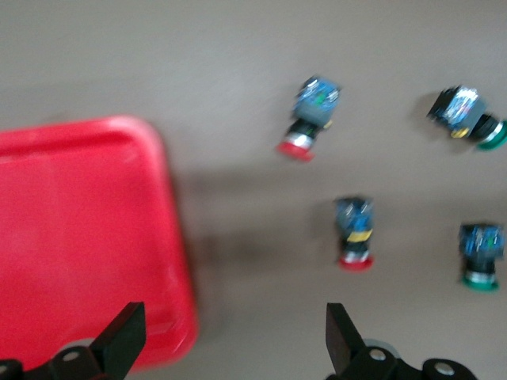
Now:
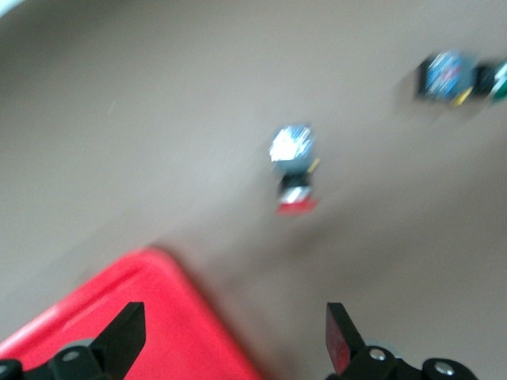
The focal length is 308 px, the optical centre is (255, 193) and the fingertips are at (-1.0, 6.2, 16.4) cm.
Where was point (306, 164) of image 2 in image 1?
[323, 119]
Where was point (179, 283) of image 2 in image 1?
[158, 168]
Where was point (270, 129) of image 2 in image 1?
[306, 74]
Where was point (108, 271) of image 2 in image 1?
[88, 123]
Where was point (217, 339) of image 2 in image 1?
[170, 236]
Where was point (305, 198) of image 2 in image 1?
[306, 148]
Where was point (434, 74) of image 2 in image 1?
[457, 101]
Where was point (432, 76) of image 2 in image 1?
[454, 102]
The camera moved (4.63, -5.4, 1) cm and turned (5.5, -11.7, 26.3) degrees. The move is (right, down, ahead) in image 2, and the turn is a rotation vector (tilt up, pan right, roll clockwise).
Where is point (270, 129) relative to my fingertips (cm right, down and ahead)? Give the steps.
Match in image 1: (306, 74)
Lens distortion: small
With the camera's turn undone = (306, 74) rotated by (-5.5, 11.7, -26.3) degrees = (315, 78)
Parallax in y = 78 - 129 = -51 px
Pixels from centre = 78 - 193 = -115 px
Depth = (focal length × move down - pixels from centre × move ahead) / parallax = (308 × (-5.4) - (-115) × 1) / (-51) = (-1663.2 - (-115)) / (-51) = -1548.2 / (-51) = 30.4 cm
Right of the camera = (x - centre x) × depth / focal length = (270 - 255) × 30.4 / 308 = 1.5 cm
Down from the camera = (y - centre y) × depth / focal length = (129 - 193) × 30.4 / 308 = -6.3 cm
Offset = (right, down, depth) - fingertips = (1.5, -6.3, 30.4) - (-1.0, 6.2, 16.4) = (2.5, -12.5, 14.0) cm
Between the fingers? no
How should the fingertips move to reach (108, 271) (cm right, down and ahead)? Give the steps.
Match in image 1: (88, 123)
Lens distortion: small
With the camera's turn undone = (88, 123) rotated by (-5.5, 11.7, -26.3) degrees = (155, 217)
Parallax in y = 217 - 271 = -54 px
Pixels from centre = 217 - 193 = 24 px
Depth = (focal length × move down - pixels from centre × move ahead) / parallax = (308 × (-5.4) - 24 × 1) / (-54) = (-1663.2 - 24) / (-54) = -1687.2 / (-54) = 31.2 cm
Right of the camera ≈ -15.1 cm
Down from the camera ≈ 7.9 cm
Offset = (right, down, depth) - fingertips = (-15.1, 7.9, 31.2) - (-1.0, 6.2, 16.4) = (-14.1, 1.7, 14.8) cm
Between the fingers? no
